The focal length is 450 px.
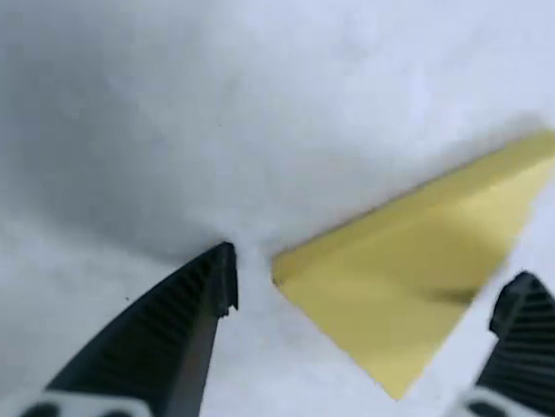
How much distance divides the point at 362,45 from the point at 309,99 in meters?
0.015

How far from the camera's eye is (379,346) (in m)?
0.145

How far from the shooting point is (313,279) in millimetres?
125

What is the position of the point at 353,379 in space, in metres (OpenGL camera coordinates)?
(0.027, -0.060, -0.163)

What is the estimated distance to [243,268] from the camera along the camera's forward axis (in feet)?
0.419

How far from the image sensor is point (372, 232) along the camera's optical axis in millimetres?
116

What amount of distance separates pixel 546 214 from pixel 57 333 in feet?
0.482

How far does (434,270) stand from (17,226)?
0.362 feet

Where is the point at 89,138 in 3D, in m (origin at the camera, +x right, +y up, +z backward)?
(-0.042, 0.016, -0.099)

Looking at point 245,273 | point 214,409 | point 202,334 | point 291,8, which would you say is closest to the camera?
point 291,8

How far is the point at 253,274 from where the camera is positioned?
0.424 feet

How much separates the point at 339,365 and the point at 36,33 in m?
0.132

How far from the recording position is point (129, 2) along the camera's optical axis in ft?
0.264

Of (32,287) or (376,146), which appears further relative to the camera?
(32,287)

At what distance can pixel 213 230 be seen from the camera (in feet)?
0.387

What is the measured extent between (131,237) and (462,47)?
89 mm

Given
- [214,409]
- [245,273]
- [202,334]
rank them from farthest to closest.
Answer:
[214,409], [245,273], [202,334]

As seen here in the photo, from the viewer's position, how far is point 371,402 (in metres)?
0.172

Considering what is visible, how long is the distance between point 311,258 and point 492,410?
0.186 ft

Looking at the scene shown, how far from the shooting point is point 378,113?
0.316 feet

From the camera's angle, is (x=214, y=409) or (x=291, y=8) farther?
(x=214, y=409)

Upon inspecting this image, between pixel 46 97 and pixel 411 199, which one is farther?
pixel 411 199

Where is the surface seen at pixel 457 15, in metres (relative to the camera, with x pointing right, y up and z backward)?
(0.033, 0.035, -0.084)
